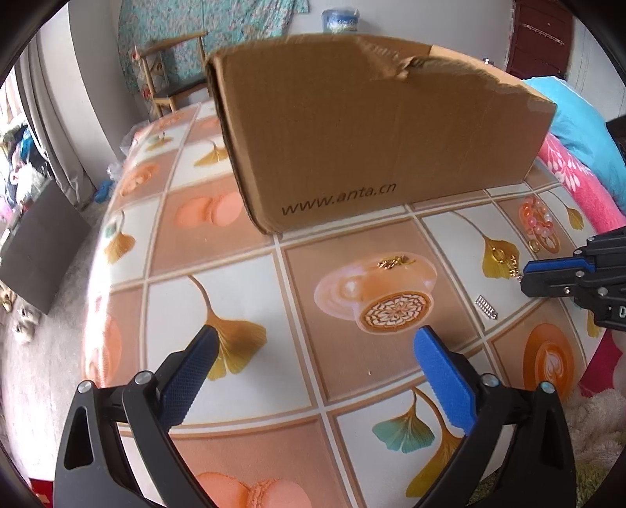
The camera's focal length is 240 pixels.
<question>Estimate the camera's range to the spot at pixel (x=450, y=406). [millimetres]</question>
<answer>64 millimetres</answer>
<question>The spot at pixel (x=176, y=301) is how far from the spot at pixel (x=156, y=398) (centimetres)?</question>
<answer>8.7 centimetres</answer>
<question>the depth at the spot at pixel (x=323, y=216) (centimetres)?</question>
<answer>15.5 centimetres</answer>
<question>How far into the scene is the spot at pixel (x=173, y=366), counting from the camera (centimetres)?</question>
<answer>7.3 centimetres</answer>
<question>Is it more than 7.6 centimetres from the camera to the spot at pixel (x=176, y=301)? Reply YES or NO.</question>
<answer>YES</answer>
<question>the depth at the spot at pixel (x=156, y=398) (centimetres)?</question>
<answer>5.7 centimetres</answer>
